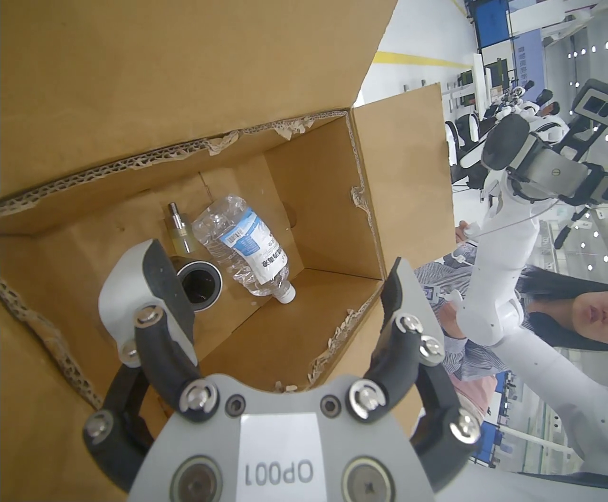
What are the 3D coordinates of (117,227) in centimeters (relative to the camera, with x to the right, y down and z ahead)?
(-17.9, -2.1, 23.0)

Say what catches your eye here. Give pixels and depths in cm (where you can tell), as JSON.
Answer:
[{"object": "bottle", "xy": [247, 247], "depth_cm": 27.5}, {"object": "small glass vial", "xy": [179, 230]}]

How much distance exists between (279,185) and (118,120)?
11.04 inches

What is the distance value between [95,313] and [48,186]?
7.17 inches

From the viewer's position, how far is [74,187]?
0.327 feet

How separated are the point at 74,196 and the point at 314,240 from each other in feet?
0.988

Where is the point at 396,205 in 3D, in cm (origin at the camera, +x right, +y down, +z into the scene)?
(13.8, -5.5, 28.8)

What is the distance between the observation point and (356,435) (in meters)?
0.055

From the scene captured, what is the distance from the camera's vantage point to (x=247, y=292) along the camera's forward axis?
0.350 meters

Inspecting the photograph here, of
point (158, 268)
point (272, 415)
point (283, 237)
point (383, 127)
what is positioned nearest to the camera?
point (272, 415)

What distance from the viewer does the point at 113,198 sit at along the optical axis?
0.196m

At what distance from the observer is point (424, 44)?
2900 millimetres

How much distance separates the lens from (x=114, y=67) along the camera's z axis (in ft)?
0.261

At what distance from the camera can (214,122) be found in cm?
13.2

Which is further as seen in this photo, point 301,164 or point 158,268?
point 301,164

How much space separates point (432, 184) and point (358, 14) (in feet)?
0.688

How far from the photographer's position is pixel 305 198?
1.127 ft

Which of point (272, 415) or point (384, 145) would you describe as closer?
point (272, 415)
